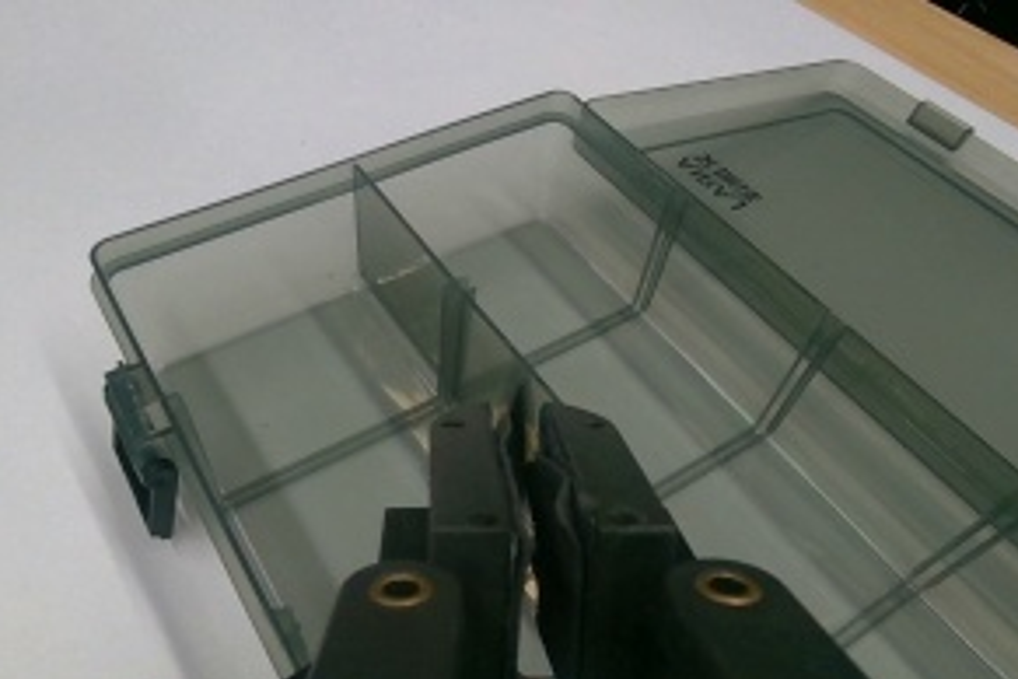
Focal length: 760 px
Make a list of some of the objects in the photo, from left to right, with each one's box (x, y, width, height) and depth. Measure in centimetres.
metal ring: [371, 570, 63, 39]; 8.8 cm
metal ring: [696, 567, 67, 42]; 8.7 cm

